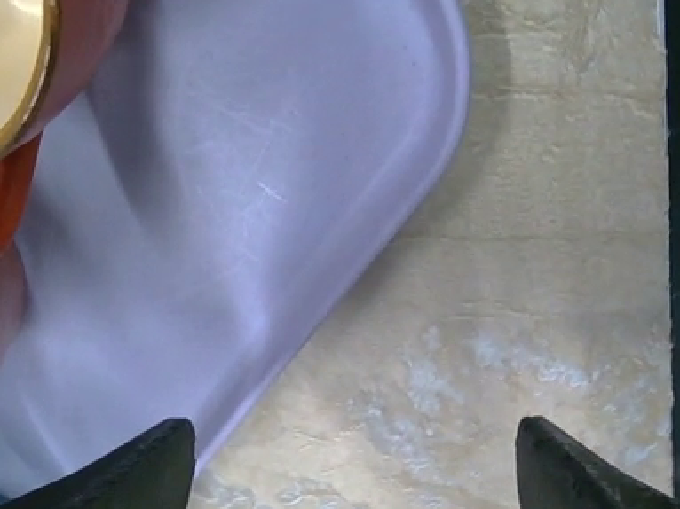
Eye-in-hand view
| pixel (167,323) camera range | 182 mm |
| pixel (625,453) depth from viewpoint | 180 mm |
| pixel (407,359) depth | 177 mm |
| line length pixel (276,440) to pixel (167,323) | 46 mm |
| pixel (407,359) / pixel (109,364) distance | 81 mm |
| nearer item, pixel (109,107) vs pixel (109,364) | Pixel (109,107) |
